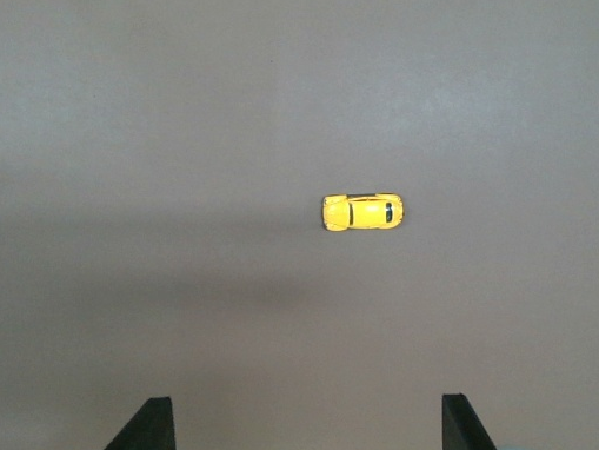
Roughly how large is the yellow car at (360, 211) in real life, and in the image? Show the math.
Real span ≈ 10.3 cm
Edge pixels: (322, 213), (402, 210)
Span in the image = √((402 − 322)² + (213 − 210)²) = 80 px
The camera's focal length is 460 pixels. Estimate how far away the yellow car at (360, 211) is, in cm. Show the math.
Distance = focal length × real span / span in the image = 460 × 10.3 / 80 = 59.2 cm
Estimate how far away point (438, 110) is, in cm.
59.8
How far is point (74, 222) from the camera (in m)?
0.637
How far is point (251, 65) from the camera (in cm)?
59.3
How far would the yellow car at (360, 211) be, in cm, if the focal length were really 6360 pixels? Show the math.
Distance = focal length × real span / span in the image = 6360 × 10.3 / 80 = 818.9 cm
